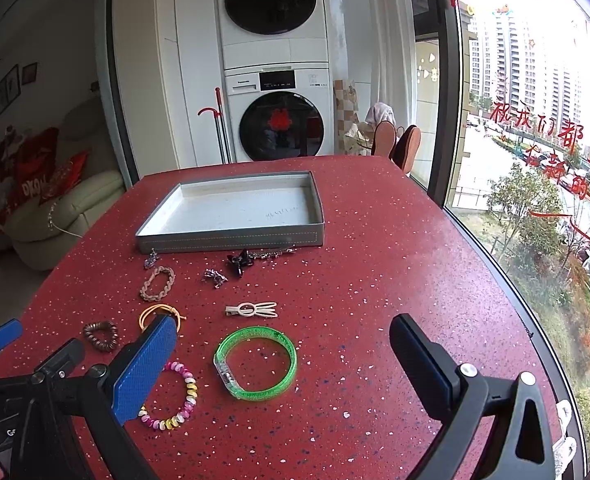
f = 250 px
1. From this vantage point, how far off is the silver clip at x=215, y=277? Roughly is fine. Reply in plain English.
Roughly 12 inches from the viewpoint.
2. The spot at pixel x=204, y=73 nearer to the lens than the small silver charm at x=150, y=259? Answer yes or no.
No.
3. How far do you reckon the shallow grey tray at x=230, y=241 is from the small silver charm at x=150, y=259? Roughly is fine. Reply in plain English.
Looks like 5 inches.
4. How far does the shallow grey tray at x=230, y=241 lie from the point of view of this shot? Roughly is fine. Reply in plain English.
14 inches or so.
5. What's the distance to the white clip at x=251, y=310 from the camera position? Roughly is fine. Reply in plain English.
That's 10 inches.
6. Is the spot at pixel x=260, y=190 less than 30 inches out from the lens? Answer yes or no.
Yes.
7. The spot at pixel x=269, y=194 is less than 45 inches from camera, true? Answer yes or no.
Yes.
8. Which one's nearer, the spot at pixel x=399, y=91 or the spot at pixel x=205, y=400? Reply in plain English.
That would be the spot at pixel x=205, y=400.
